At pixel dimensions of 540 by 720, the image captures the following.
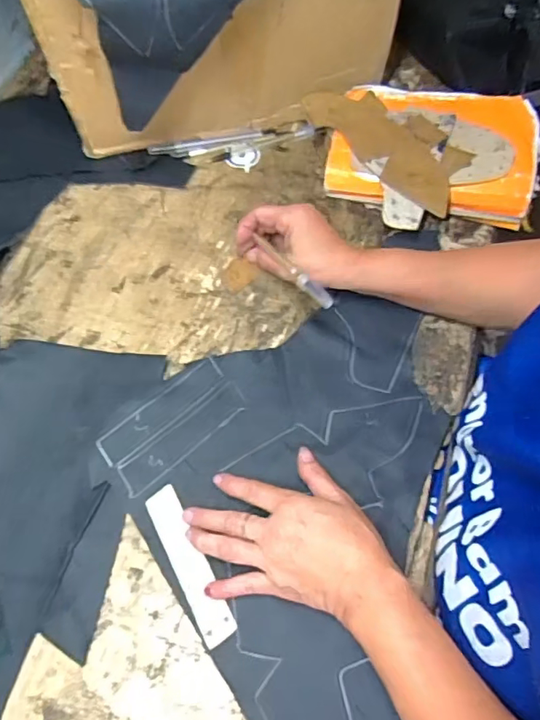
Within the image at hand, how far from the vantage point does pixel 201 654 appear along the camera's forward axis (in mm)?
366

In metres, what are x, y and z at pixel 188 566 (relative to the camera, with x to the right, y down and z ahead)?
(-0.062, 0.156, 0.390)

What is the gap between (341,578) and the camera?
0.343m

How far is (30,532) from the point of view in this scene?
1.314 feet

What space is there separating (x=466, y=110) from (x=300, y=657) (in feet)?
1.733

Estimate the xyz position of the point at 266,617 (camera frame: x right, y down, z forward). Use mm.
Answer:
(-2, 184, 371)

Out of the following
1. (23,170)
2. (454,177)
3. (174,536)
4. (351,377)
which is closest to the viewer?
(174,536)

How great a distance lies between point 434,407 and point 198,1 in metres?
0.378

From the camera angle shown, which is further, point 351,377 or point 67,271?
point 67,271

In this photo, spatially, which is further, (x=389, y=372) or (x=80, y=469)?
(x=389, y=372)

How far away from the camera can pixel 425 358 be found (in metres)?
0.468

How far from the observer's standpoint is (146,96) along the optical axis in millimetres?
471

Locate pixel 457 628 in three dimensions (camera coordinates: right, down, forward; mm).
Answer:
(127, 182, 351)

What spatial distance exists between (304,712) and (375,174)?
46.9cm

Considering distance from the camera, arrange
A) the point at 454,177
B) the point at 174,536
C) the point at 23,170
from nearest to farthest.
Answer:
the point at 174,536 → the point at 454,177 → the point at 23,170

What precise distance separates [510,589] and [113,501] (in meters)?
0.286

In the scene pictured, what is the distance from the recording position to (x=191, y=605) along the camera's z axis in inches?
14.96

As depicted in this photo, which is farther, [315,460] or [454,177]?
[454,177]

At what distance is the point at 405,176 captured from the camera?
1.691 ft

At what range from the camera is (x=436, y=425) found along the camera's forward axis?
441mm

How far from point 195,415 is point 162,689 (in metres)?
0.200

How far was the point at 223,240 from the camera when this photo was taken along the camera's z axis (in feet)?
1.766

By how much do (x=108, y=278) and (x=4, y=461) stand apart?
0.200 m
